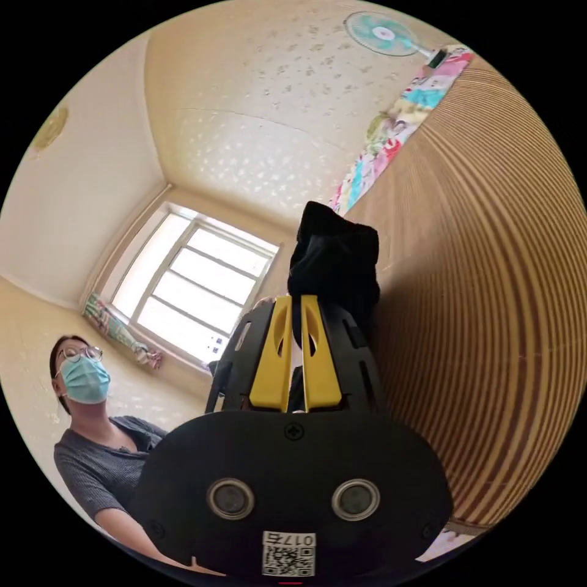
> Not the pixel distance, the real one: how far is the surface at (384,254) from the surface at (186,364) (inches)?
Roughly 71.8 inches
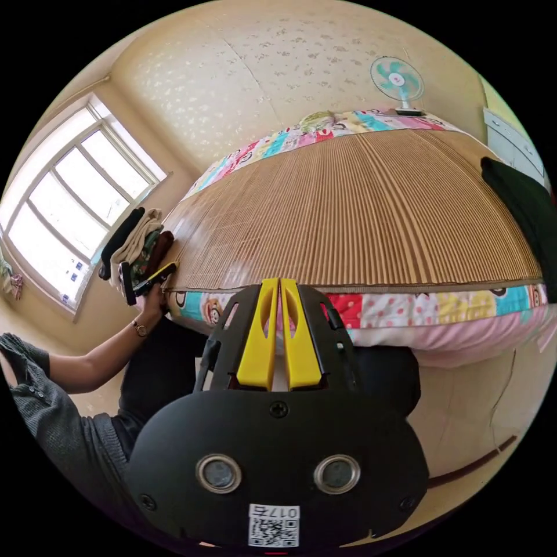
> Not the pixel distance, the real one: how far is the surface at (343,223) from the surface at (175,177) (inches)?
Roughly 76.9 inches
